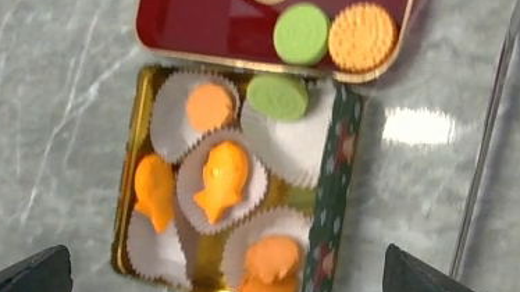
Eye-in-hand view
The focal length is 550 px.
> Would a ruler show the orange cookie at (363, 35) as wider than 4.2 inches?
Options: Yes | No
No
> Tell me the distance from the viewpoint to the green cookie at (302, 28).
Options: 15.9 inches | 7.7 inches | 32.9 inches | 3.7 inches
15.9 inches
> How far is the green cookie at (302, 28) located from the orange cookie at (363, 35)?
Options: 0.7 inches | 1.2 inches | 1.9 inches | 3.2 inches
1.9 inches
